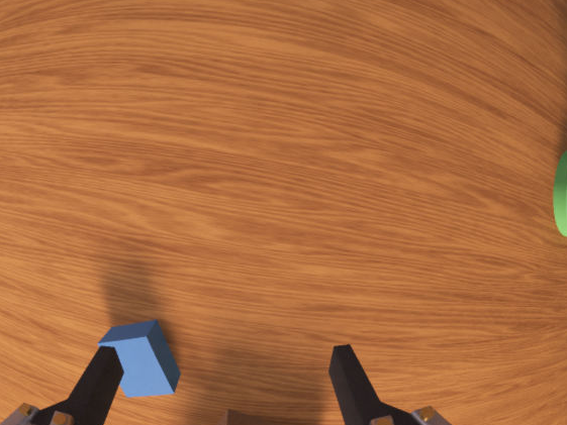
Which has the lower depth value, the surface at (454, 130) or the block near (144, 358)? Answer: The block near (144, 358)
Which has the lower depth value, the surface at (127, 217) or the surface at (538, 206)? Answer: The surface at (127, 217)
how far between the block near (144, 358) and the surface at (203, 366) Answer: 4.7 cm
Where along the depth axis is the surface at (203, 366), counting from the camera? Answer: 18.4 cm
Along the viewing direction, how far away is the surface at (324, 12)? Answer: 16.3 cm
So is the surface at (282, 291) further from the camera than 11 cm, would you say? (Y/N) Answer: Y
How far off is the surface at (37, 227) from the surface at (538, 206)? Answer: 41.2 cm
